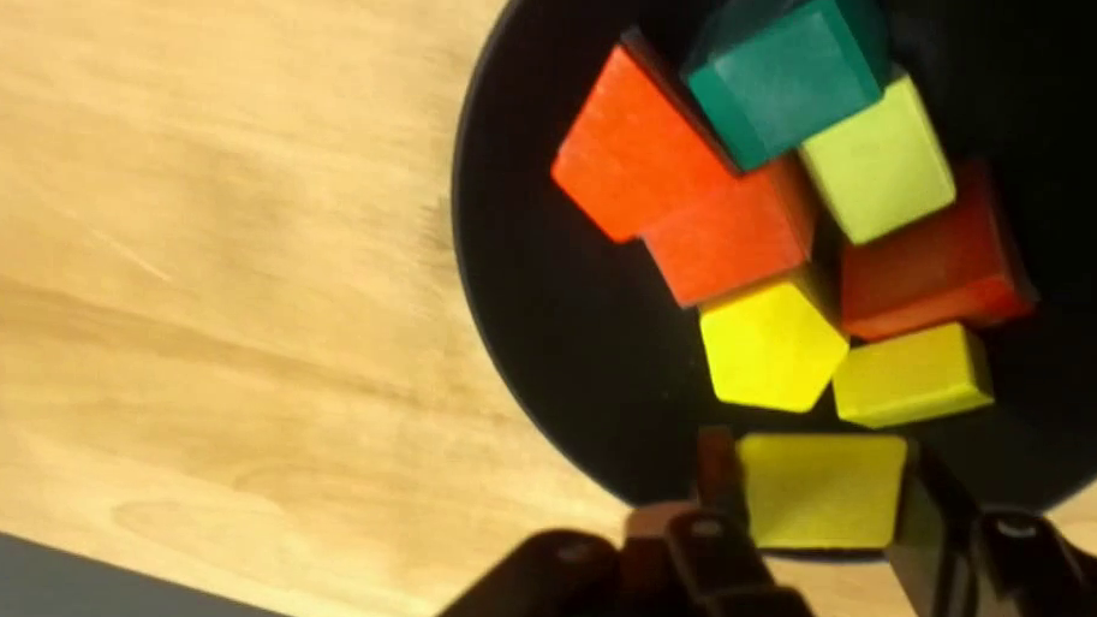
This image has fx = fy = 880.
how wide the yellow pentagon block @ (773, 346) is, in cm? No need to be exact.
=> Looks like 4 centimeters.
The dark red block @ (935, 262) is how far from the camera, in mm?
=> Somewhere near 218 millimeters.
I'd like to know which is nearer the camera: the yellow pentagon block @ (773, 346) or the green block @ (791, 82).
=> The closer one is the green block.
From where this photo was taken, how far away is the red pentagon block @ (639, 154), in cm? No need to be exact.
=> Roughly 20 centimeters.
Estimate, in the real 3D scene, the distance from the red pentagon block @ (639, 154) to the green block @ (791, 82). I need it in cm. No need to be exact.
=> ~4 centimeters
